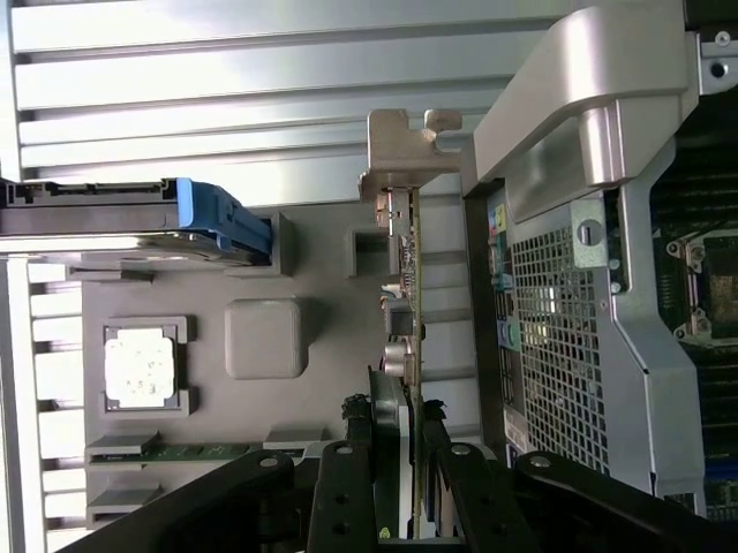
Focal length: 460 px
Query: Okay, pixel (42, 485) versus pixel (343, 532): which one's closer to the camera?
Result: pixel (343, 532)
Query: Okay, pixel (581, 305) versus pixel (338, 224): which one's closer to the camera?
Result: pixel (581, 305)
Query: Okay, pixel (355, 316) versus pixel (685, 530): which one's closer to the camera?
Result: pixel (685, 530)
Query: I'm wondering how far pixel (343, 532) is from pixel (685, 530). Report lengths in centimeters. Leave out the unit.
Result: 5.9
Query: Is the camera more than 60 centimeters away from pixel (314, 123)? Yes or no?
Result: no
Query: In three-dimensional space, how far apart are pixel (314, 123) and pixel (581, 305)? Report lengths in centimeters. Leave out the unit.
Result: 21.6
